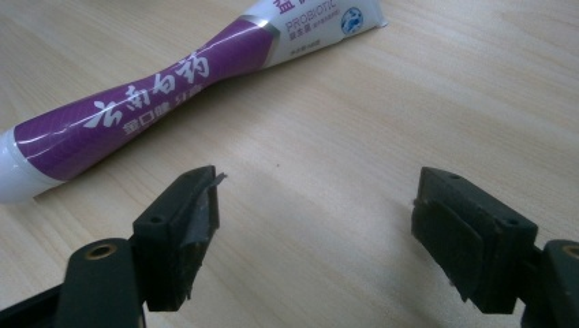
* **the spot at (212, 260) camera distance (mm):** 117
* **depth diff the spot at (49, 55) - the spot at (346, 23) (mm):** 36
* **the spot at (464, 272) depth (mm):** 70
